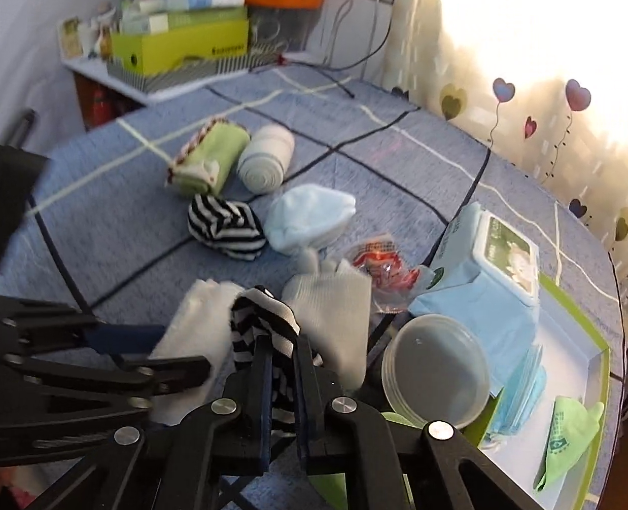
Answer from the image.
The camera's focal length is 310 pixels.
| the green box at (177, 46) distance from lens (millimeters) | 456 |
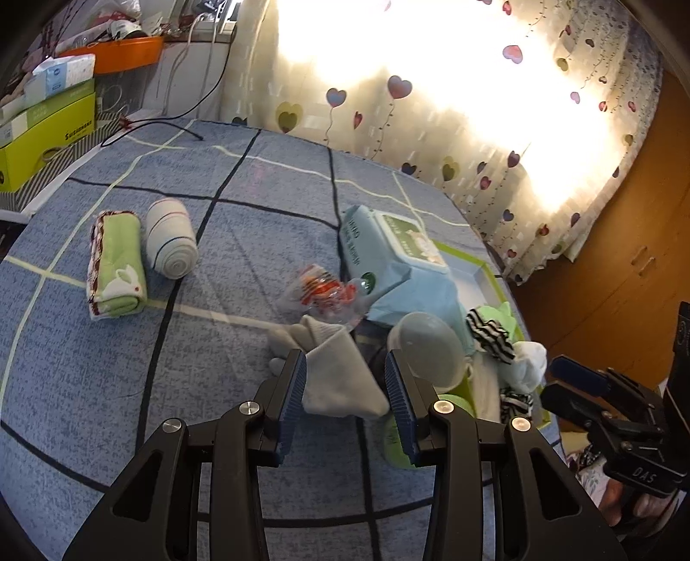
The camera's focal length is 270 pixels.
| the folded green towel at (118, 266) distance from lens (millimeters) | 156 |
